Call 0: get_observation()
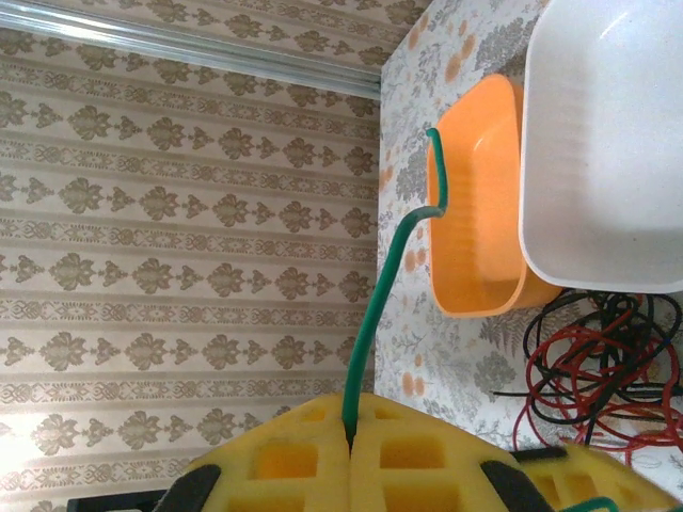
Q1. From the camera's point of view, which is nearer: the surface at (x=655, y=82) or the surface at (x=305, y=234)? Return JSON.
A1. {"result": "surface at (x=655, y=82)"}

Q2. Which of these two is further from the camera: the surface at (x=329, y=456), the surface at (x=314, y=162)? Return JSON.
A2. {"result": "surface at (x=314, y=162)"}

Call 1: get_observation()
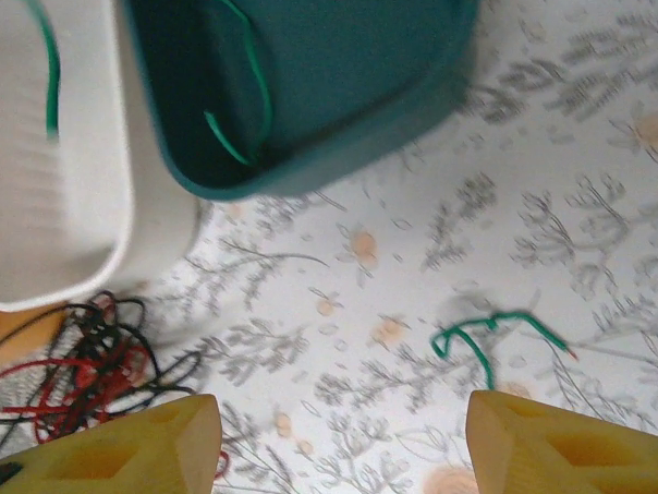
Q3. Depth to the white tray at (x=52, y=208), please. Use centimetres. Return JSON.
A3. {"result_cm": 34.6}

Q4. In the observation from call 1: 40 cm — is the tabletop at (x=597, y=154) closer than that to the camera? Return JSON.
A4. {"result": true}

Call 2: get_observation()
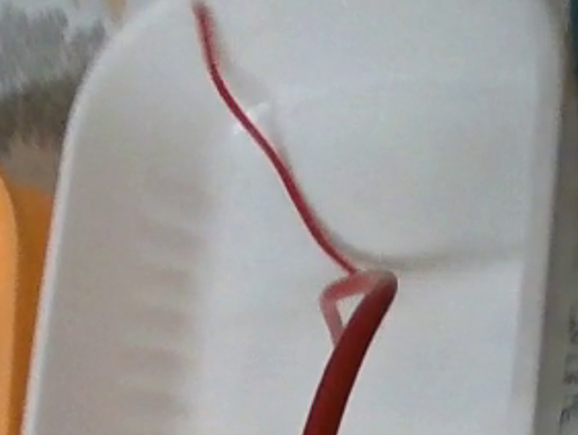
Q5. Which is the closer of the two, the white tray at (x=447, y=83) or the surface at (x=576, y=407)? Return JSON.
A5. {"result": "surface at (x=576, y=407)"}

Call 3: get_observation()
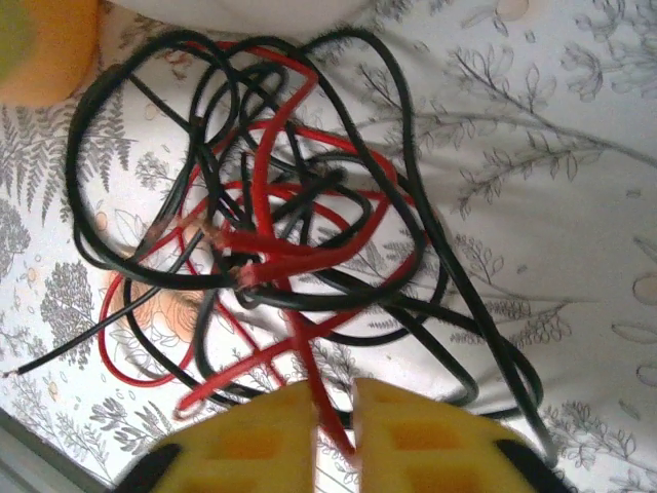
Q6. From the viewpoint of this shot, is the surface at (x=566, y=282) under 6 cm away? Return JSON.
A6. {"result": false}

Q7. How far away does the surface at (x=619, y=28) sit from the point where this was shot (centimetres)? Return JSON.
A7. {"result_cm": 10.5}

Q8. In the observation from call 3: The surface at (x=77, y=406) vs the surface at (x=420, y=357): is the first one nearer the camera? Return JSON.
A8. {"result": false}

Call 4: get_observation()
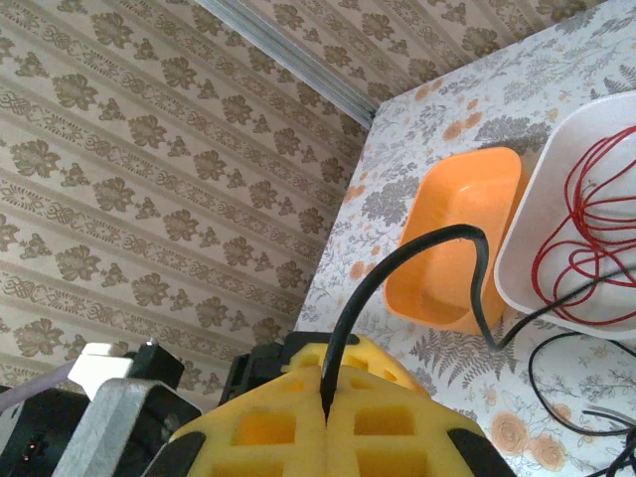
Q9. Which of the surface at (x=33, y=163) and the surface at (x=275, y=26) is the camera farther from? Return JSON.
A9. {"result": "surface at (x=275, y=26)"}

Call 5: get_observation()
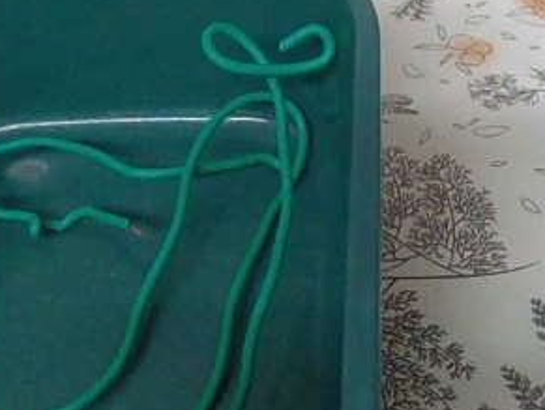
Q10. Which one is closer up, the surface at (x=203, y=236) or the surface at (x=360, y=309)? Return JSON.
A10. {"result": "surface at (x=360, y=309)"}

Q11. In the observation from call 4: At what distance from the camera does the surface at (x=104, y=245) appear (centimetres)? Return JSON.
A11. {"result_cm": 72.2}

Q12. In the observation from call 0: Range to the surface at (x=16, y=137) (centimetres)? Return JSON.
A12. {"result_cm": 73.9}

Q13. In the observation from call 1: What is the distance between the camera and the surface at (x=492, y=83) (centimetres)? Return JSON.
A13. {"result_cm": 20.4}

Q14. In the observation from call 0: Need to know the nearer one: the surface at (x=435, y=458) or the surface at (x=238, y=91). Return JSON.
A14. {"result": "surface at (x=435, y=458)"}

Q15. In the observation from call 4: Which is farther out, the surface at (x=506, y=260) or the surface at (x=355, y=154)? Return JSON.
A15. {"result": "surface at (x=355, y=154)"}

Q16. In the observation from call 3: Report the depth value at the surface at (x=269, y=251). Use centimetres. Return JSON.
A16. {"result_cm": 9.2}

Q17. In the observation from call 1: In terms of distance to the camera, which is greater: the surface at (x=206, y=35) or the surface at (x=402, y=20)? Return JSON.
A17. {"result": "surface at (x=206, y=35)"}

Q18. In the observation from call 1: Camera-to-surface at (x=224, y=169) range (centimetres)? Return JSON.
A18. {"result_cm": 23.5}

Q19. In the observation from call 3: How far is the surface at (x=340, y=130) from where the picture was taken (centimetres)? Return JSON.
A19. {"result_cm": 14.5}

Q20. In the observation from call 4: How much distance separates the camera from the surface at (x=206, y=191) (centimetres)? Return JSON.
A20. {"result_cm": 81.8}

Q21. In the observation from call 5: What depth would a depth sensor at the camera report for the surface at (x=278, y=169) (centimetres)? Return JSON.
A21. {"result_cm": 21.9}

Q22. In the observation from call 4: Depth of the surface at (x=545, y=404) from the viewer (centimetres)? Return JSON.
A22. {"result_cm": 37.9}

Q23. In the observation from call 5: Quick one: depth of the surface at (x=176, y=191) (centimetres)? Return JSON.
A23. {"result_cm": 22.3}

